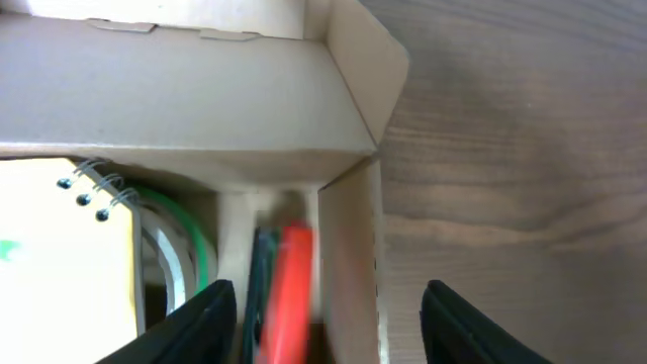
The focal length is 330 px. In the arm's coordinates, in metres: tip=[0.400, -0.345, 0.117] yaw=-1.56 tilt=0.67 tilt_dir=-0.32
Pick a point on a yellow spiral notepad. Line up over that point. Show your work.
Yellow spiral notepad: at (51, 252)
Where the gripper would land: (280, 270)
Gap right in the picture ≈ -0.085 m
Gap up in the picture ≈ 0.012 m
Picture right, in the arm's axes = (cos(yaw), sin(yaw)) = (cos(-1.56), sin(-1.56)) = (0.011, -1.000)
Picture up, in the arm's axes = (-sin(yaw), cos(yaw)) = (1.000, 0.011)
Move = gap right * picture right + gap up * picture up = -0.085 * (0.011, -1.000) + 0.012 * (1.000, 0.011) = (0.011, 0.085) m
Goal = tip + move = (0.400, -0.345) + (0.011, 0.085) = (0.411, -0.260) m
Distance to move = sqrt(0.011^2 + 0.085^2) = 0.086 m
Lined up before moving (within 0.02 m)? 0.086 >= 0.02, so no
